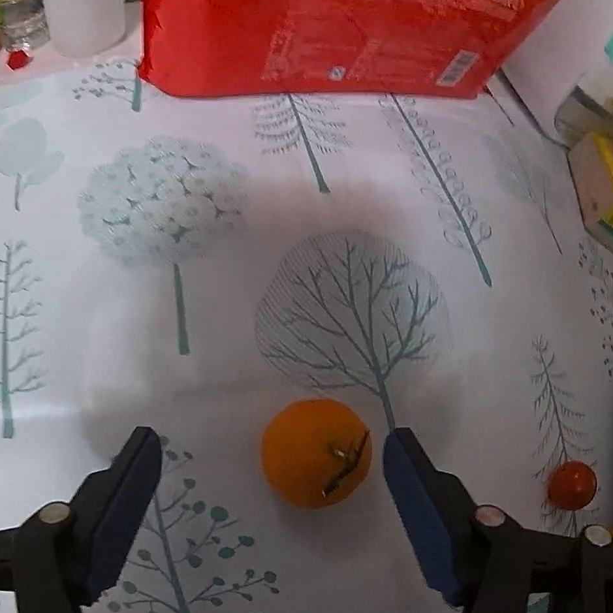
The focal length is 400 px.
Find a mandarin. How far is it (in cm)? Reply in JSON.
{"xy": [314, 454], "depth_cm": 12.6}
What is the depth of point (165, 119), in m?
0.210
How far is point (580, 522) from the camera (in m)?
0.161
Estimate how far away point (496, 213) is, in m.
0.225
